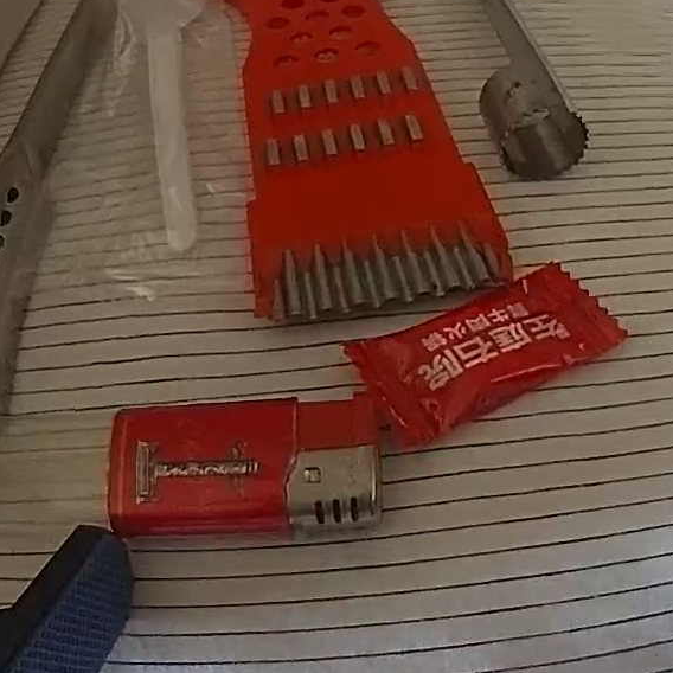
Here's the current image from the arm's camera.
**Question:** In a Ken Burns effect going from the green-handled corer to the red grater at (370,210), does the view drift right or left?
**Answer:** Left

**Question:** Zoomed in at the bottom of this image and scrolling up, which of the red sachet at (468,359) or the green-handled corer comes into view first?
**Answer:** The red sachet

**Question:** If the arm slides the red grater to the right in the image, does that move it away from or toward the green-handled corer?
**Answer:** Toward

